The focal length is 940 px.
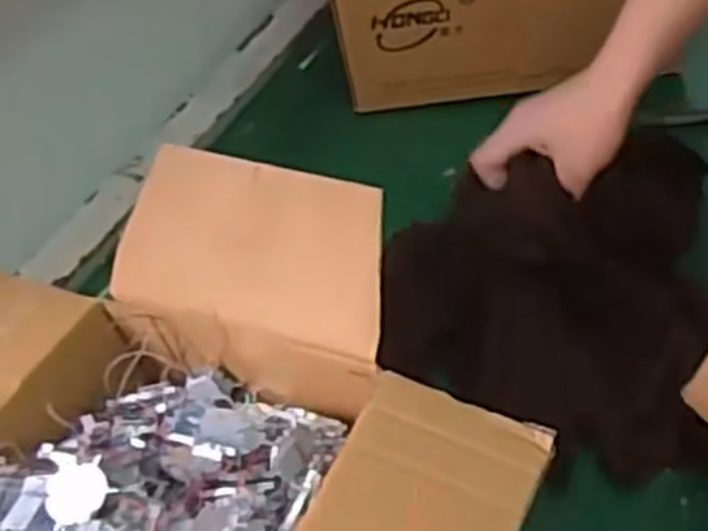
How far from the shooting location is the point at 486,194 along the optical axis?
0.720 m

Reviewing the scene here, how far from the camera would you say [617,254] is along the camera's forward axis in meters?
0.697

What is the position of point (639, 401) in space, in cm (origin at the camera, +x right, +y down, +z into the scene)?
(21.4, 10.3, 68.1)

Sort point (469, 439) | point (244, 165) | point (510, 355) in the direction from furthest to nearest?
point (510, 355) > point (244, 165) > point (469, 439)

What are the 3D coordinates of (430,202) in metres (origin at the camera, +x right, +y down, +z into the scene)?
(0.083, -0.068, 1.007)

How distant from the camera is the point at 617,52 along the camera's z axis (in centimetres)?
69.2

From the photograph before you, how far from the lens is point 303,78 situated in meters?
1.062

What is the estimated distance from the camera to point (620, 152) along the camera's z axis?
0.700m

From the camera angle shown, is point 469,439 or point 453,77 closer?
point 469,439

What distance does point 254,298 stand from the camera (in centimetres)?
62.8

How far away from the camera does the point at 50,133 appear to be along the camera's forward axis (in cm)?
97.8

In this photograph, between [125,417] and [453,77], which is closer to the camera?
[125,417]

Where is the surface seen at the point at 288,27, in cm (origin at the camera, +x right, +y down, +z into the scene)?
(-7.3, -27.7, 111.8)

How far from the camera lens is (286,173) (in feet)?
2.006

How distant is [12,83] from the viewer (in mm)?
939

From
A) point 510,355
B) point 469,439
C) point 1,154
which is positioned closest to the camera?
point 469,439

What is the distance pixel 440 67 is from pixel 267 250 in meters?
0.408

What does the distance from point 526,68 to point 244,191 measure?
1.376 feet

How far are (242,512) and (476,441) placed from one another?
13.7cm

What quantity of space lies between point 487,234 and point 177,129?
43.6 cm

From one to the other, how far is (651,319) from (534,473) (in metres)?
0.218

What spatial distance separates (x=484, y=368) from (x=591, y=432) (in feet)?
0.307

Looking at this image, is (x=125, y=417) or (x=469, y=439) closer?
(x=469, y=439)
